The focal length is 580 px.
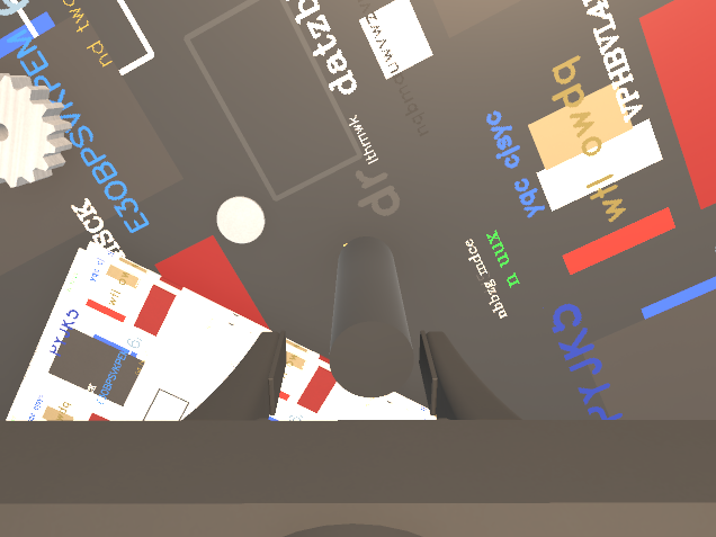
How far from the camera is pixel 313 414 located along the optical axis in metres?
0.245

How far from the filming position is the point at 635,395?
0.838ft

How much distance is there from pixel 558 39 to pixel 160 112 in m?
0.148

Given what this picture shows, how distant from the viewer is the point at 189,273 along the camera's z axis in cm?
23.7

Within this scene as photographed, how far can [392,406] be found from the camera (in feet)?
0.802

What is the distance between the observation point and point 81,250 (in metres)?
0.222

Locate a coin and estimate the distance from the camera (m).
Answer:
(240, 220), 0.228 m

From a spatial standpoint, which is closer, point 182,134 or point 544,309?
point 182,134

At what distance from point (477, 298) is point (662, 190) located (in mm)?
83

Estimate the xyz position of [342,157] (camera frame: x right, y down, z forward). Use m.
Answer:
(-0.006, -0.043, 0.222)

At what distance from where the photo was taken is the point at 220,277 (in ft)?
0.779

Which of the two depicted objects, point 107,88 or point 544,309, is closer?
point 107,88

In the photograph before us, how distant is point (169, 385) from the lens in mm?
241

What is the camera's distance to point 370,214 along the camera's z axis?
229 millimetres

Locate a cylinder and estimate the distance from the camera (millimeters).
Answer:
(369, 322), 151 millimeters

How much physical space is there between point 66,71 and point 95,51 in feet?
0.043

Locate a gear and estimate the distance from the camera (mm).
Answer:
[28,131], 206 mm

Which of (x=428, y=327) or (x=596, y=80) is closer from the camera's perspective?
(x=596, y=80)

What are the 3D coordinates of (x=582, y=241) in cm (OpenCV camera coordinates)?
(9.0, -1.1, 23.3)

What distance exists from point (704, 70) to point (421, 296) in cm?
13.4
